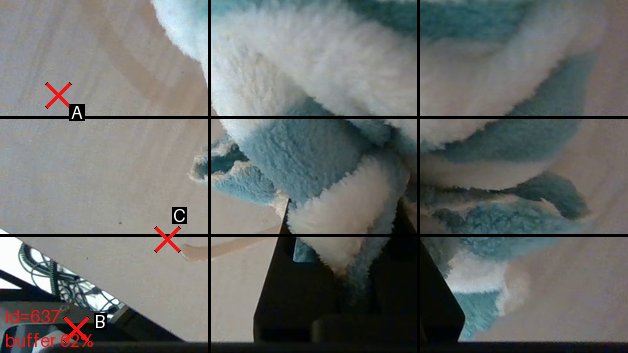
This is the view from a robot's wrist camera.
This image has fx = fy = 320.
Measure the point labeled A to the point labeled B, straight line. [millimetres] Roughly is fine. 307 mm
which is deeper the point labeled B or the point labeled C the point labeled B
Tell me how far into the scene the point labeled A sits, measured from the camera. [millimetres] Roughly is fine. 211 mm
